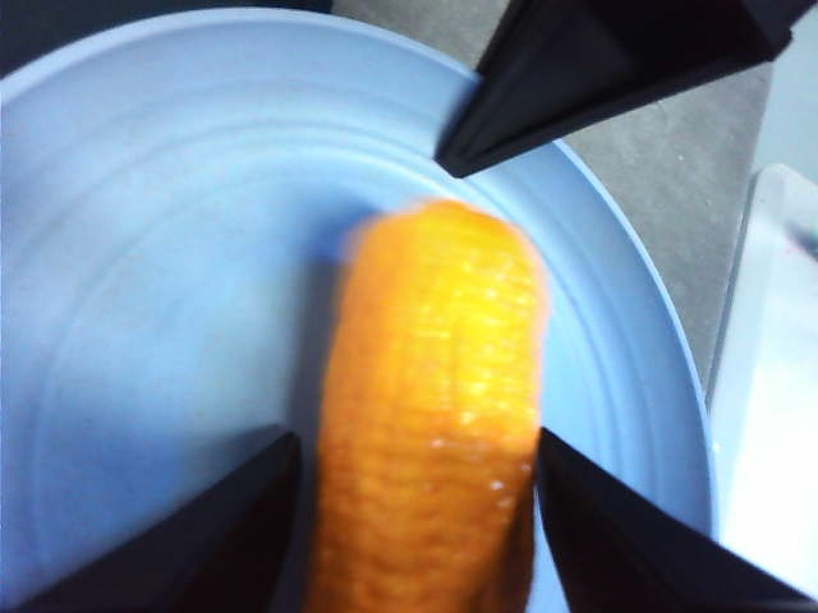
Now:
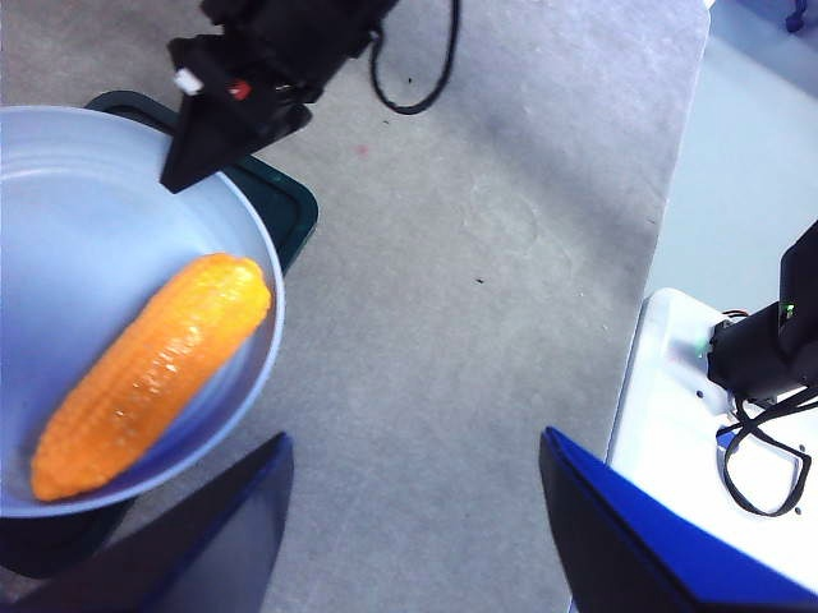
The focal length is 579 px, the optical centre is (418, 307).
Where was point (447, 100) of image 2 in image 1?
out of view
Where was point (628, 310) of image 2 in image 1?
[734, 185]
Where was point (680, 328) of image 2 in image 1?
[796, 212]
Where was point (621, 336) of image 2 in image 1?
[728, 213]
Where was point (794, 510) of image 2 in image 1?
out of view
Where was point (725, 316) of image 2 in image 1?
out of view
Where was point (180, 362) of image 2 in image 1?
moved
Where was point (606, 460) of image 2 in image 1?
[712, 369]
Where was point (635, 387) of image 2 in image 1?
[747, 279]
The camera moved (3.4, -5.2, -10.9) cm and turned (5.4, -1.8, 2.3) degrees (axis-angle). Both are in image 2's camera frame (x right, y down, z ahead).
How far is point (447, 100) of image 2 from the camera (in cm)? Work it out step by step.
In image 1: out of view, so can't triangulate
Depth by eye ≈ 50.1 cm
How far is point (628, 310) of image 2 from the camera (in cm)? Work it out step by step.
In image 1: (734, 185)
Lens distortion: small
Corrected for the turn = (734, 185) rotated by (-5.4, 1.8, -2.3) degrees = (748, 227)
Shift in x = 748 - 628 = 120 px
Pixels from centre = 748 - 418 = 330 px
Depth = (focal length * move right - pixels from centre * move ahead) / shift = (579 * 3.4 - 330 * (-10.9)) / 120 = (1968.6 - (-3597)) / 120 = 5565.6 / 120 = 46.4 cm
